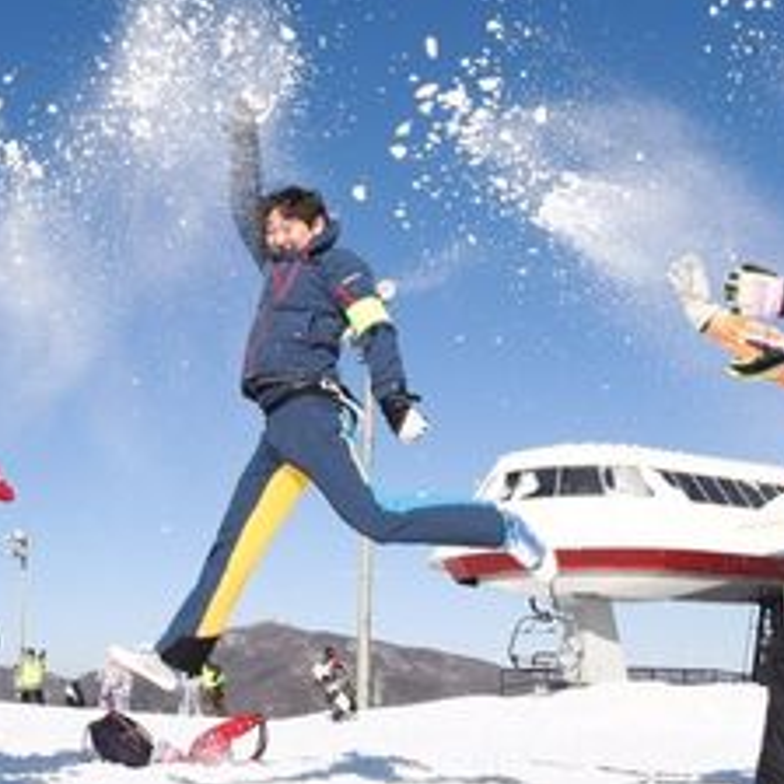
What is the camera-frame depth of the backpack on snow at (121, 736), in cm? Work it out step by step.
Opposite edges: (87, 739), (153, 739)
Real span across the view: about 32.6 cm
Apparent span = 153 - 87 = 66 px
Focal length: about 1320 px
Depth = focal length * real span / apparent span = 1320 * 32.6 / 66 = 652.0 cm
